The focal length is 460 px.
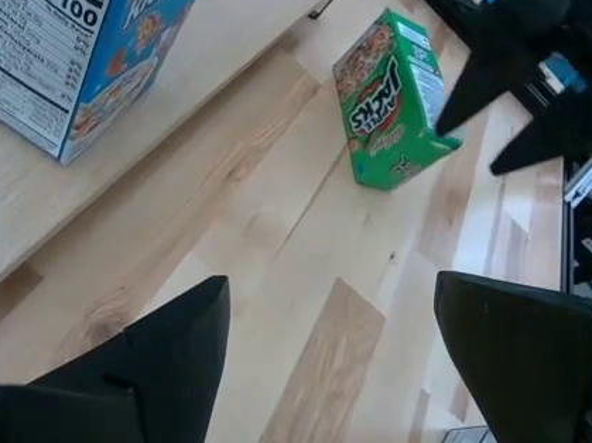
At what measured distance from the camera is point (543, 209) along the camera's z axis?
1.734 ft

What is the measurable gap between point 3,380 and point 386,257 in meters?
0.250

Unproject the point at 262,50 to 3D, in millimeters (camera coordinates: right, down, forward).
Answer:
(-22, -112, 297)

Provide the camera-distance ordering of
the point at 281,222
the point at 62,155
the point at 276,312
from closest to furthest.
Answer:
the point at 62,155
the point at 276,312
the point at 281,222

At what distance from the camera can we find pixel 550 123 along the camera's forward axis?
29.2 cm

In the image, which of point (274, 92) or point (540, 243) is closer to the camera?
point (274, 92)

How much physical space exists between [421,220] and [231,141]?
7.08 inches

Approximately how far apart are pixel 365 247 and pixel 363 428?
0.122 metres

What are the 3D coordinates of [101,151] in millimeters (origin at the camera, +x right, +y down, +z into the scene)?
(-87, -31, 202)

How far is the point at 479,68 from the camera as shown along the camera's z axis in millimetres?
255

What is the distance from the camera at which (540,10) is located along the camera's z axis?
21.4 centimetres

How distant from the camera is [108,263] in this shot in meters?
0.227

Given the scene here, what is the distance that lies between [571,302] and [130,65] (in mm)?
157

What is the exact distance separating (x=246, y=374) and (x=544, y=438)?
0.631 feet

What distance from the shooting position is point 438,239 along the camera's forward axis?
15.44 inches

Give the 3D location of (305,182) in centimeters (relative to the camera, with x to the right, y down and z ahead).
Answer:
(0.7, -2.8, 33.0)

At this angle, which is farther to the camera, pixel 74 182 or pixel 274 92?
pixel 274 92

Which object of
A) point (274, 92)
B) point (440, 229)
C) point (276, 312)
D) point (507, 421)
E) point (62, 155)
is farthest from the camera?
point (440, 229)

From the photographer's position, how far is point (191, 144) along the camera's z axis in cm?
28.6

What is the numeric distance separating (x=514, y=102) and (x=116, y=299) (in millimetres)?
584

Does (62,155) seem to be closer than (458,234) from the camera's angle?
Yes

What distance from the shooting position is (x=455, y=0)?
0.572 meters

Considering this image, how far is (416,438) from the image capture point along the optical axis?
0.291 metres
